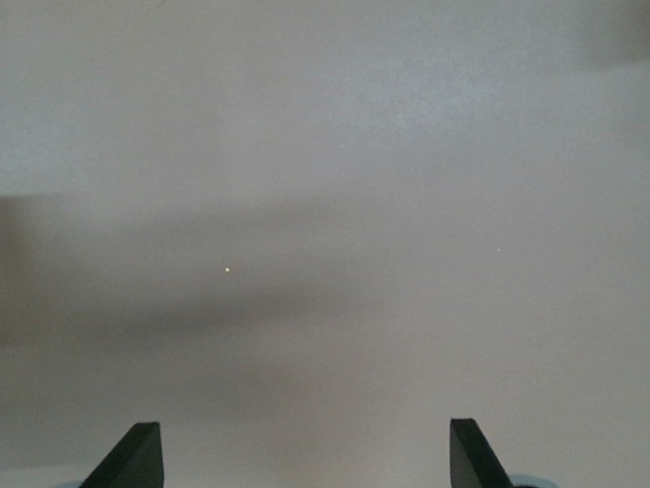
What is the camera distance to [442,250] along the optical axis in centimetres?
55.7

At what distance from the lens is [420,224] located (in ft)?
1.81

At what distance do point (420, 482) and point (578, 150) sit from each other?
1.464 ft

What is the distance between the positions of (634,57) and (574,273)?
0.24 m

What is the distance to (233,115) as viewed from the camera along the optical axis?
54.2 cm

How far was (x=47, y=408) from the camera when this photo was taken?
627 mm

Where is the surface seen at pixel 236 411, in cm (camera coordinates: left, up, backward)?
(11.1, -20.9, -61.2)

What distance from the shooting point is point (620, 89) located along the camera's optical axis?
0.51 m

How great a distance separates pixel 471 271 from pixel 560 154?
0.16m

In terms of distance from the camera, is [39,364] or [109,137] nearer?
[109,137]

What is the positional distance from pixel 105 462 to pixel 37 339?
1.856 feet

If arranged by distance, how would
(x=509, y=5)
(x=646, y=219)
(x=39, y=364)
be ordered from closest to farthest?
(x=509, y=5)
(x=646, y=219)
(x=39, y=364)

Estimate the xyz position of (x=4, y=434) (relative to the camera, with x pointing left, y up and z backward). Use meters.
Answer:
(0.415, -0.246, -0.637)

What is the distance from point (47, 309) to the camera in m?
0.60

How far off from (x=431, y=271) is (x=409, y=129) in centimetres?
16.2

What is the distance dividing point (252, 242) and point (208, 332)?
12.5 cm

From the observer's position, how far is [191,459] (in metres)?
0.63

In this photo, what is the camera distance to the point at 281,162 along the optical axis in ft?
1.80

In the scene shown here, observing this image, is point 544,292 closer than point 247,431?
Yes

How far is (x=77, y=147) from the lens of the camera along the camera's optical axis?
558 mm

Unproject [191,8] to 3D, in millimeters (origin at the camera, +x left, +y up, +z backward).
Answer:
(140, 249, -522)

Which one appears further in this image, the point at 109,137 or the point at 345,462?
the point at 345,462

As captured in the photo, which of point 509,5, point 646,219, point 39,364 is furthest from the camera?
point 39,364
